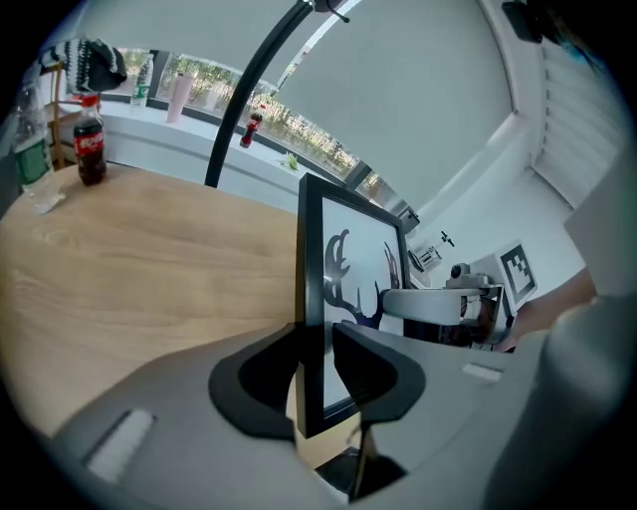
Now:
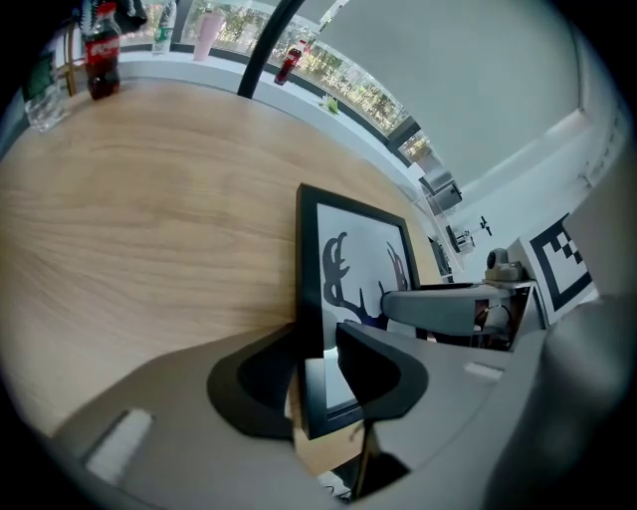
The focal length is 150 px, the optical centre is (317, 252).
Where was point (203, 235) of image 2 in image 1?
[211, 325]
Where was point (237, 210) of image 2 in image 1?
[227, 305]
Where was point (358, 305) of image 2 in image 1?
moved
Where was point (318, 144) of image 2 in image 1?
[276, 227]
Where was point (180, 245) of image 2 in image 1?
[199, 333]
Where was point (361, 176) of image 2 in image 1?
hidden
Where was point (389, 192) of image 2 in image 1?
hidden
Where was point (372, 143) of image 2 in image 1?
hidden
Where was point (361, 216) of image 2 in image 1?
moved
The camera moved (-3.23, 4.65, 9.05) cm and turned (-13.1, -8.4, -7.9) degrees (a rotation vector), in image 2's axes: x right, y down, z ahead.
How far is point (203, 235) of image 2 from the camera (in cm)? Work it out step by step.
Match in image 1: (211, 325)
Lens distortion: too large to triangulate
Depth by eye ≈ 9.2 cm
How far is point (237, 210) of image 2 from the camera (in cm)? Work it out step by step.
Match in image 1: (227, 305)
Lens distortion: too large to triangulate
Depth by eye ≈ 11.2 cm
